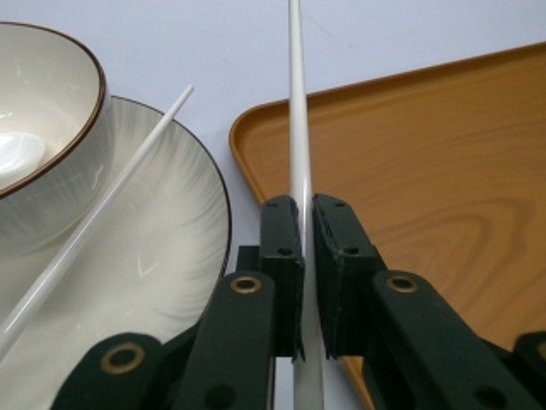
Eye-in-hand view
Out of the surface at (488, 29) and the surface at (77, 147), which is closer in?
=> The surface at (77, 147) is closest.
What's the depth of the surface at (111, 224) in this frame? (in cm)
=> Roughly 18.4 centimetres from the viewpoint.
Farther one, the white plate @ (168, 257) or the brown wooden tray @ (483, 161)?
=> The more distant is the brown wooden tray.
For this image, is the surface at (374, 310) less than 4 centimetres away from the camera? Answer yes or no.
=> No.
